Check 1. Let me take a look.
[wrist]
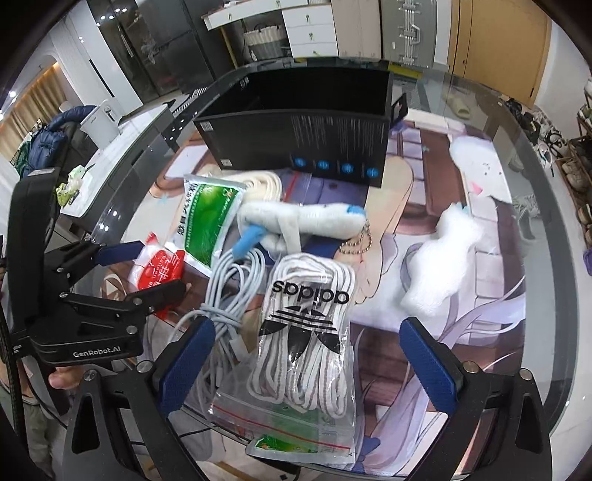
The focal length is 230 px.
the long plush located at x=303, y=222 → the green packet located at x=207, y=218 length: 85 millimetres
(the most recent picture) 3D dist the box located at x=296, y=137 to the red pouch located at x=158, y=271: 159 millimetres
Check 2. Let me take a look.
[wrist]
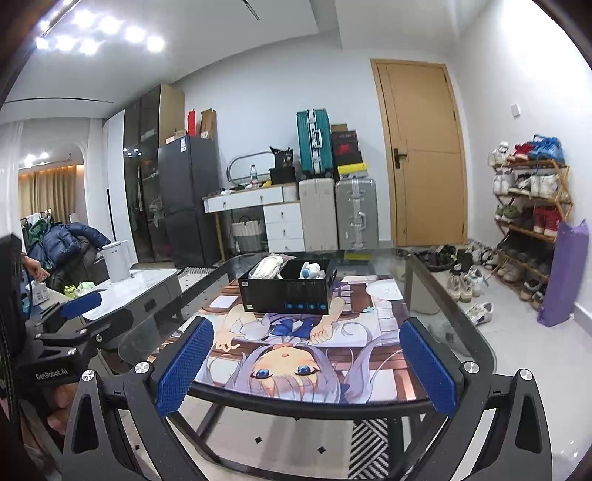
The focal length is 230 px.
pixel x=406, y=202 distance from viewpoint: 2187 millimetres
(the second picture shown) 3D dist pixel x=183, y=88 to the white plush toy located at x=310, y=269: 3439 millimetres
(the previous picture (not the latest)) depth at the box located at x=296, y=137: 165 millimetres
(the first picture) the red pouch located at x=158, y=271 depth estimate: 161 millimetres
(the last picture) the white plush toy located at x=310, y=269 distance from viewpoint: 423 millimetres
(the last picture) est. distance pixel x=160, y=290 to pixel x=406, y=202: 2281 millimetres
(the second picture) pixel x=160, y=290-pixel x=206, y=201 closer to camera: pixel x=160, y=290
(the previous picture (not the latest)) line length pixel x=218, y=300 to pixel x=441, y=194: 210 millimetres
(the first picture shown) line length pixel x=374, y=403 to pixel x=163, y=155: 433 millimetres
